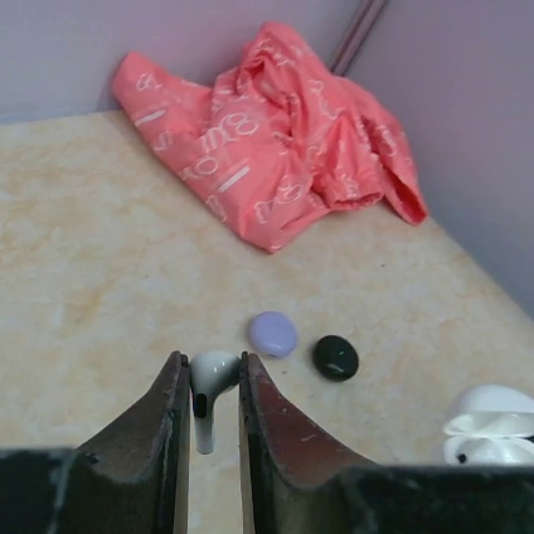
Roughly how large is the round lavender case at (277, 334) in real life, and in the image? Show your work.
Actual span ≈ 4.8 cm
Endpoints: (248, 334), (296, 334)
Span in the image = 296 − 248 = 48 px
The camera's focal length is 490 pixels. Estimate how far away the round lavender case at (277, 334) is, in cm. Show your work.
Distance = focal length × actual span ÷ span in the image = 490 × 4.8 ÷ 48 = 49.0 cm
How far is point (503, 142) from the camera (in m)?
0.674
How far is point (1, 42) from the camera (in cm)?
48.8
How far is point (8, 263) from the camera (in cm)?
44.6
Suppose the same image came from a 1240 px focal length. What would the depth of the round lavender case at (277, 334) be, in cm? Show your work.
Distance = focal length × actual span ÷ span in the image = 1240 × 4.8 ÷ 48 = 124.0 cm
